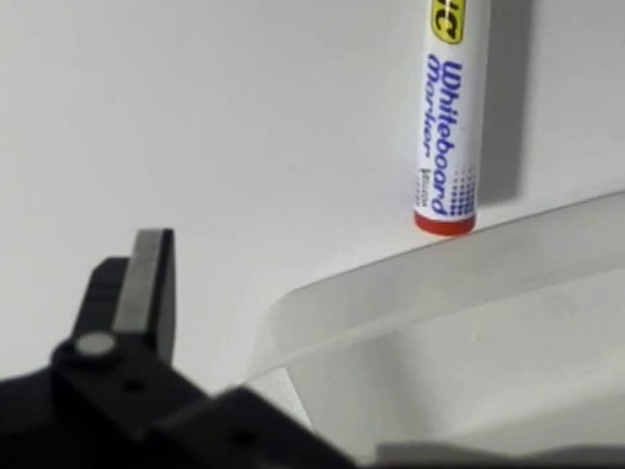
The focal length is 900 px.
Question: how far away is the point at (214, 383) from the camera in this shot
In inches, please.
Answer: about 13.3 inches

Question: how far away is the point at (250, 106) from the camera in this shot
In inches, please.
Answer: about 11.1 inches

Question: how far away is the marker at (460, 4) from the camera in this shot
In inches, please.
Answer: about 10.0 inches

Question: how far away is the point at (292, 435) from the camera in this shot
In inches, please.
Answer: about 3.8 inches

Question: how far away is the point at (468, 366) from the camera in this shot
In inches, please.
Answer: about 13.2 inches

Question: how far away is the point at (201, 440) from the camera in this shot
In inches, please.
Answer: about 3.7 inches

